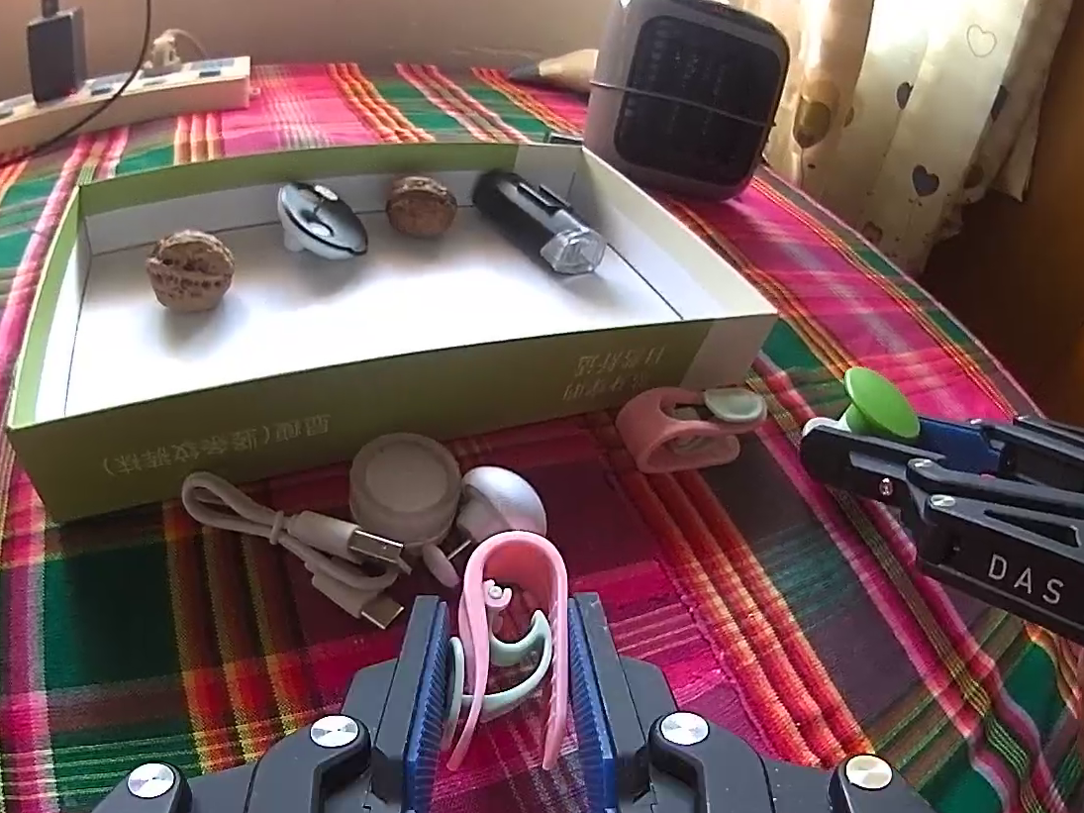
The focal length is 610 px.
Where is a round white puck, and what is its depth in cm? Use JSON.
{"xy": [406, 483], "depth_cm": 14.5}
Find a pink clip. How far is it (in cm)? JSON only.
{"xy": [519, 556], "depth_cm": 12.6}
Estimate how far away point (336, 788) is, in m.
0.070
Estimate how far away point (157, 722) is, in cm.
10.9
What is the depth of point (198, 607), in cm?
13.0
